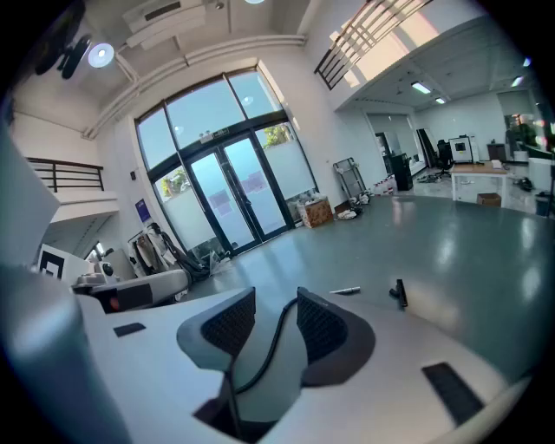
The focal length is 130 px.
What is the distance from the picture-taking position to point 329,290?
43.49 inches

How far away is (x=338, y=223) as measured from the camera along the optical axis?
2331 millimetres

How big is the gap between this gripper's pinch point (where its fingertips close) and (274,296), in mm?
1425

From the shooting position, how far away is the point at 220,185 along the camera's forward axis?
2623 mm

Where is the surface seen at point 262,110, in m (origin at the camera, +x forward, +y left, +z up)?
(2.378, 0.314, 2.509)

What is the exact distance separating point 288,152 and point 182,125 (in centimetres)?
248.0

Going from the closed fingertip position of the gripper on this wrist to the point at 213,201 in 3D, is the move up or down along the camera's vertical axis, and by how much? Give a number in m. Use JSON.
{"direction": "up", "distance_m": 0.525}

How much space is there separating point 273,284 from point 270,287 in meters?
0.04

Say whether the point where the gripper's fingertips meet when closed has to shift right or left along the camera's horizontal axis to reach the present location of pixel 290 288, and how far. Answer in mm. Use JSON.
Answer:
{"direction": "right", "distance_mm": 163}

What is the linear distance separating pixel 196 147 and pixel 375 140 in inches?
166.26

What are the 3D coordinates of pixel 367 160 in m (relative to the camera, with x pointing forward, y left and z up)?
(2.544, -2.106, 1.471)

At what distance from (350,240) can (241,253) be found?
2242 mm

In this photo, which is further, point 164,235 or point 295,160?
point 295,160

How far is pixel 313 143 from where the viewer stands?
2.28 metres

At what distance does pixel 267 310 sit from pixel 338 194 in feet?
7.86

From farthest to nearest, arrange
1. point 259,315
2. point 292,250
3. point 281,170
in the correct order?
point 281,170, point 292,250, point 259,315

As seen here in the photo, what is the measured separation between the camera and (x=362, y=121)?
2.42 m

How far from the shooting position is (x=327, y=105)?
2.20m

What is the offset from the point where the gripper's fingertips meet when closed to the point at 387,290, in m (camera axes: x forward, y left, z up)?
(0.682, -0.872, -0.464)

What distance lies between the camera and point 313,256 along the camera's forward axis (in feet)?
5.72

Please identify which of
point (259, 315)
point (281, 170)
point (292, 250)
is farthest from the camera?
point (281, 170)

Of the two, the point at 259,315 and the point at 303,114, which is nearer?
the point at 259,315

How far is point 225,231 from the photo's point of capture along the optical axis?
9.001 feet

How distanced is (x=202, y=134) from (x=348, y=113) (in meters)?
3.33

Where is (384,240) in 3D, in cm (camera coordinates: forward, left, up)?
(132.8, -130.3, -20.0)

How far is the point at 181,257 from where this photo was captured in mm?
2380

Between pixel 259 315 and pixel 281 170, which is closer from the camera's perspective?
pixel 259 315
